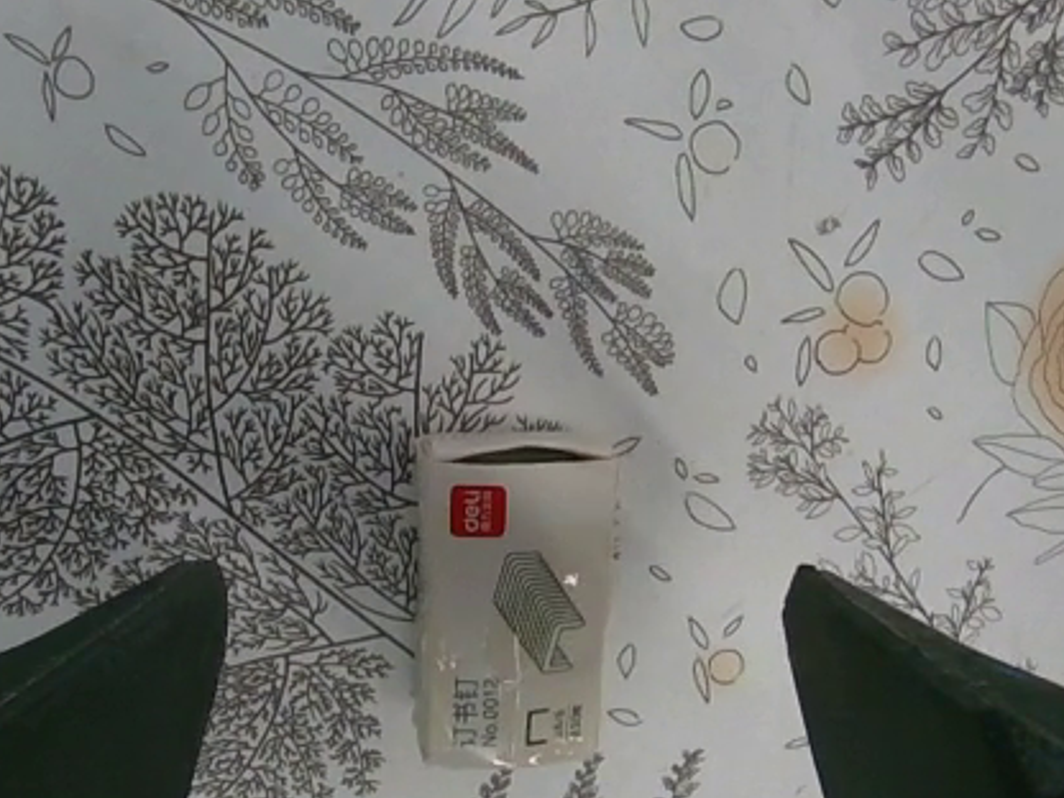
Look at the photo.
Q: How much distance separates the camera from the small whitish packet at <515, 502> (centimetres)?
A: Roughly 15.5 cm
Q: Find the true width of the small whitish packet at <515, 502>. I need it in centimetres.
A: Roughly 3.1 cm
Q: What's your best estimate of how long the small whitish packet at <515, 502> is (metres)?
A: Roughly 0.056 m
